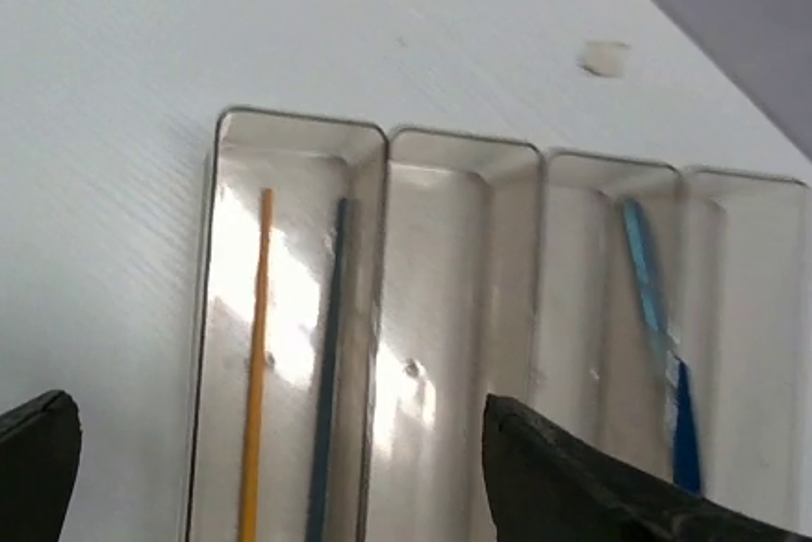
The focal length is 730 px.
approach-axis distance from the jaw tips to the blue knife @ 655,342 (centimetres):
18
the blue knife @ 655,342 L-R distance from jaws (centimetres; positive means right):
21
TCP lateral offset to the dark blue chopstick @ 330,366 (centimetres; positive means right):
2
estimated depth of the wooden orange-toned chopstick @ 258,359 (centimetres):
38
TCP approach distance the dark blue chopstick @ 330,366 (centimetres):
15
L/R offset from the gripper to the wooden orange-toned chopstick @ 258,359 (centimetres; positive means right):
-2
